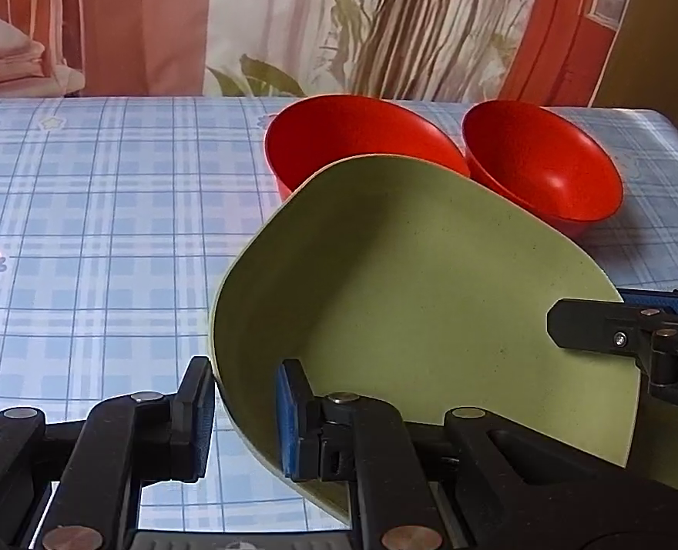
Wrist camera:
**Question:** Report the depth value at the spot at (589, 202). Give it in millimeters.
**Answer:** 345

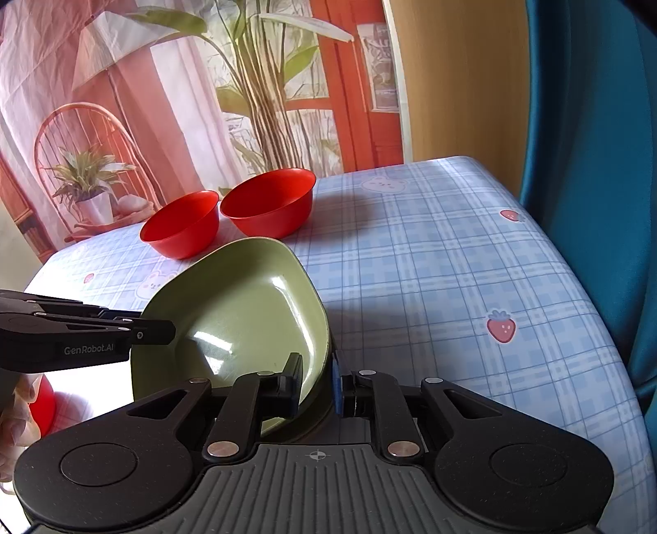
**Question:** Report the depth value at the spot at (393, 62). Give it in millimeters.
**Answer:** 362

